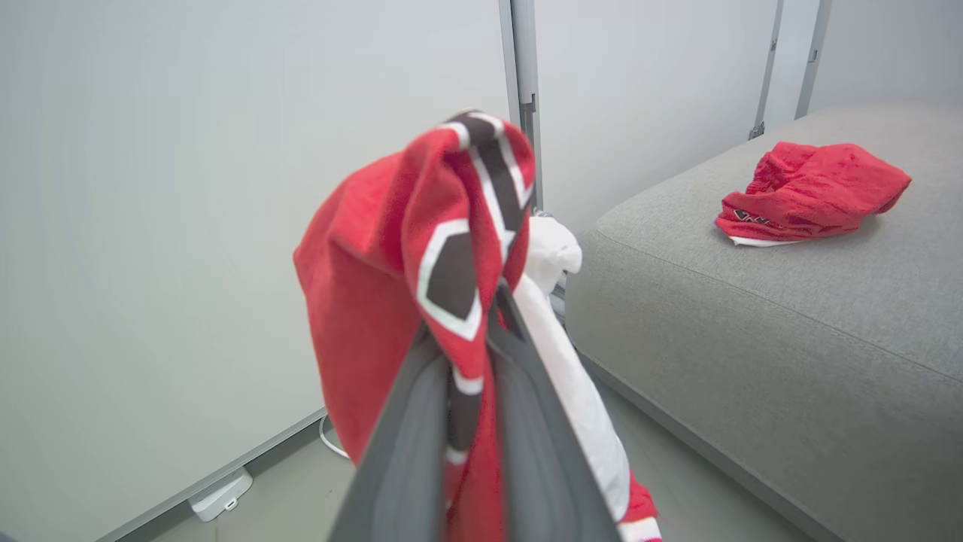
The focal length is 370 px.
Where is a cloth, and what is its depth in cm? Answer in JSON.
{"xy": [821, 187], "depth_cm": 37.7}
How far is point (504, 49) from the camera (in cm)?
65.6
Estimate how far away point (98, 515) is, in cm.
51.0
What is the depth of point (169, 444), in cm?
54.2
